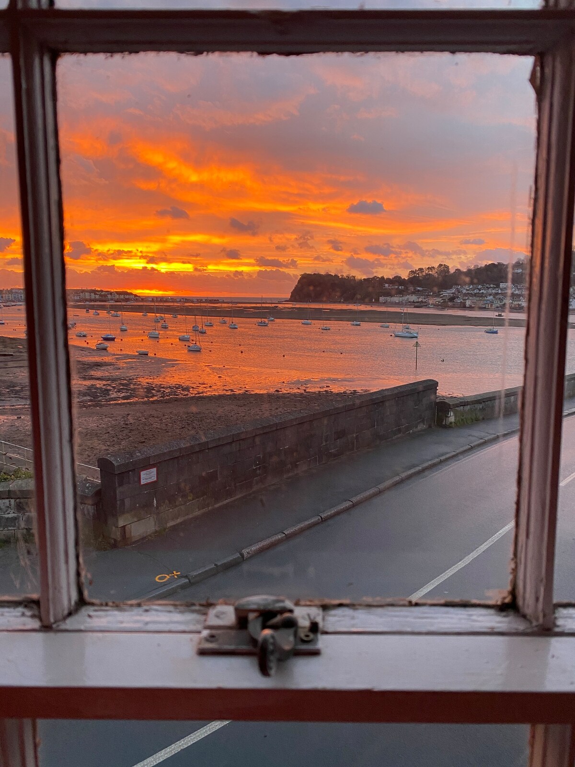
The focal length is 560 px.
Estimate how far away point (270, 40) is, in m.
0.328
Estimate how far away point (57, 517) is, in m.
0.343
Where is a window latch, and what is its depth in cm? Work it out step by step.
Pixel: (262, 631)
Opposite edges: (202, 631), (319, 630)
Apparent size = sqrt((319 - 202)^2 + (631 - 630)^2) = 117 px
Real size: about 6.8 cm
Depth = focal length * real size / apparent size = 560 * 6.8 / 117 = 32.5 cm
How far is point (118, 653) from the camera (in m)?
0.319
